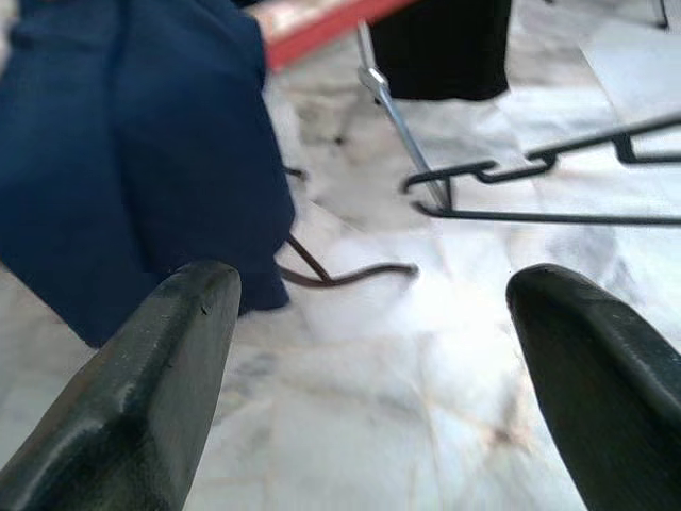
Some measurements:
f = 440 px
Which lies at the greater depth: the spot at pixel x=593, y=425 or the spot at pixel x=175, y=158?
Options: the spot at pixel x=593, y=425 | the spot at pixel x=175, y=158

the spot at pixel x=175, y=158

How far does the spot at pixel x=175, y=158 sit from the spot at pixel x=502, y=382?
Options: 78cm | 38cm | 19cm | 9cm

78cm

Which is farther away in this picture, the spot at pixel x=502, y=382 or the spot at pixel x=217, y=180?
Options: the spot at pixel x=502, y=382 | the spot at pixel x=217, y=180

the spot at pixel x=502, y=382

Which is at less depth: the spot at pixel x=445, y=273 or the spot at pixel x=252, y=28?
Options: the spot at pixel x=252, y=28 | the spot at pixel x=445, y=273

the spot at pixel x=252, y=28

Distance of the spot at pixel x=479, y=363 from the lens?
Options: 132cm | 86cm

86cm

